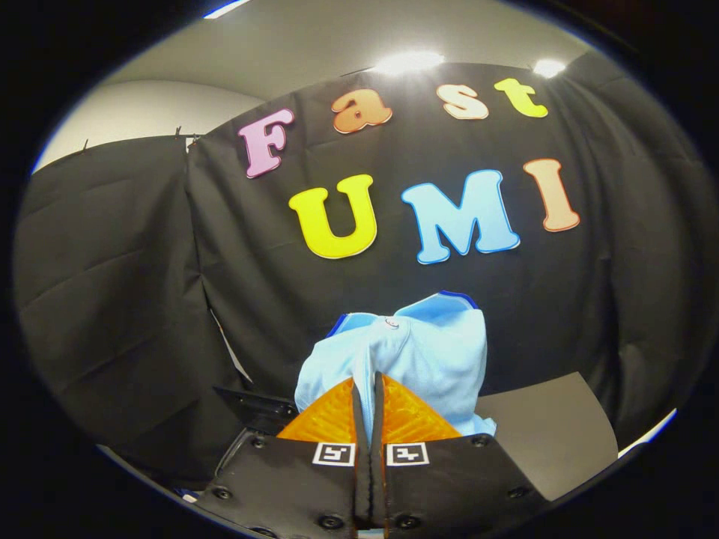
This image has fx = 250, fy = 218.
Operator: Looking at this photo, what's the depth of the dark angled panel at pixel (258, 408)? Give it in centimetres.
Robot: That's 43.8 centimetres.
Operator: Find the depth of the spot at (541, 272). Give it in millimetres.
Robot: Roughly 691 millimetres from the viewpoint.
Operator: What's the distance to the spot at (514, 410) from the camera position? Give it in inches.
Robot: The spot at (514, 410) sits about 12.6 inches away.
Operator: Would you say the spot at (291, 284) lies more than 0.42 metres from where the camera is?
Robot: Yes
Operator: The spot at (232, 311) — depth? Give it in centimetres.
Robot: The camera is 90.0 centimetres from the spot at (232, 311).
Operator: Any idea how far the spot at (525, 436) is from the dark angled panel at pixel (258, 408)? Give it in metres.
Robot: Estimated: 0.554 metres.
